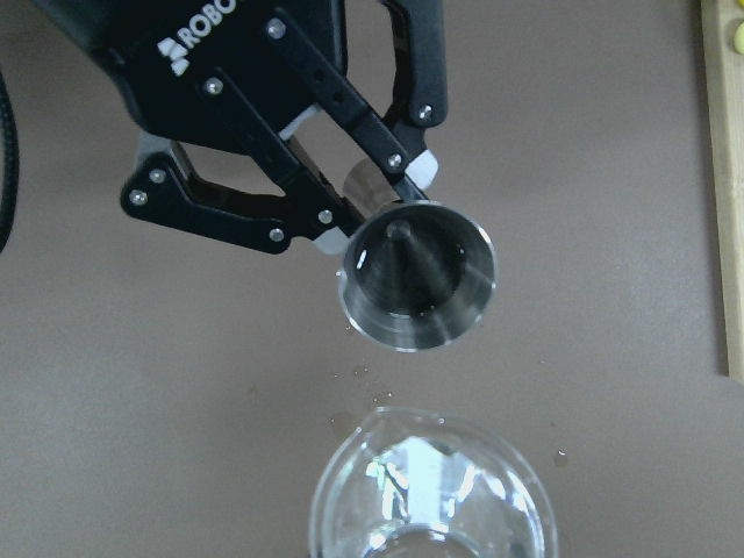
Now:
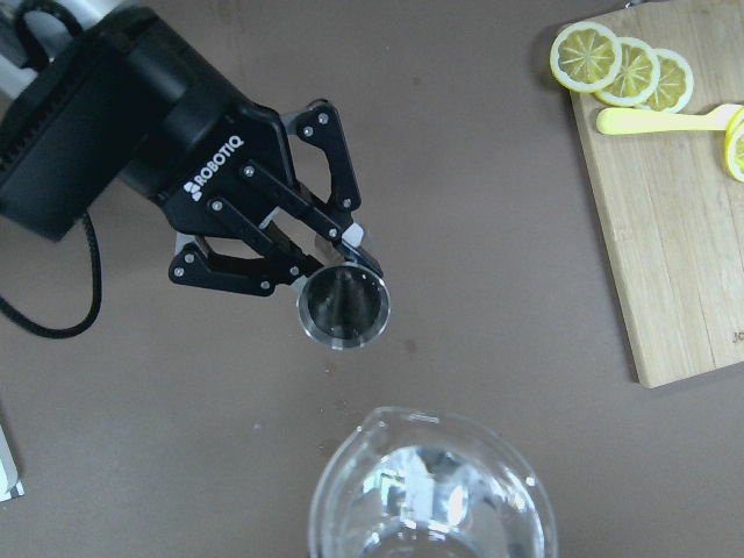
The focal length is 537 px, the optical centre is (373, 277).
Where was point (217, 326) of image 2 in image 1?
[212, 259]
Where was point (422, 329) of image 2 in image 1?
hidden
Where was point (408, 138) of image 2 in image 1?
[484, 35]
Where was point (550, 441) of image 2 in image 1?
[611, 438]
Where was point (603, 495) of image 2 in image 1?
[664, 506]
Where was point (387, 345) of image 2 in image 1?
hidden
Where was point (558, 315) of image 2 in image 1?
[643, 286]
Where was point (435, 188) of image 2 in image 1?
[511, 106]
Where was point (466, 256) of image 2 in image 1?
[540, 199]
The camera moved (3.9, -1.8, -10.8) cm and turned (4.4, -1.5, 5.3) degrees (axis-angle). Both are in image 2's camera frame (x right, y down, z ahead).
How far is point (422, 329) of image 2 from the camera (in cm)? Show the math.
Match in image 1: hidden, so can't triangulate
Depth by eye: about 49.1 cm
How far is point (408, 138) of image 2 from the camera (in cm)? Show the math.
Match in image 1: (484, 35)
Lens distortion: small
Without the rotation = (484, 35) rotated by (-4.4, 1.5, -5.3) degrees = (475, 72)
Shift in x = 475 - 408 = 67 px
Pixels from centre = 475 - 373 = 102 px
Depth = (focal length * move right - pixels from centre * move ahead) / shift = (537 * 3.9 - 102 * (-10.8)) / 67 = (2094.3 - (-1101.6)) / 67 = 3195.9 / 67 = 47.7 cm
